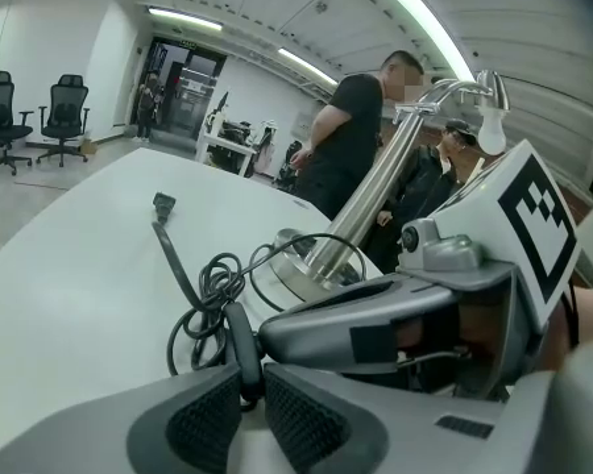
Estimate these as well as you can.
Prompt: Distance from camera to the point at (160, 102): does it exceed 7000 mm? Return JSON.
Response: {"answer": false}

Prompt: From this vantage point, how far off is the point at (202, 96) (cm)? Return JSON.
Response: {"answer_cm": 386.6}

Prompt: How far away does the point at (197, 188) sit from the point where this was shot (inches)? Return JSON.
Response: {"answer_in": 13.7}

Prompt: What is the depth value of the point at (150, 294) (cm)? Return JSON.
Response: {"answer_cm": 11.9}

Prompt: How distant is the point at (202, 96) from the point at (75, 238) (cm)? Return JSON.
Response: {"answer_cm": 532.2}

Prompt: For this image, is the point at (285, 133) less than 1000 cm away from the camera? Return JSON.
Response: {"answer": true}

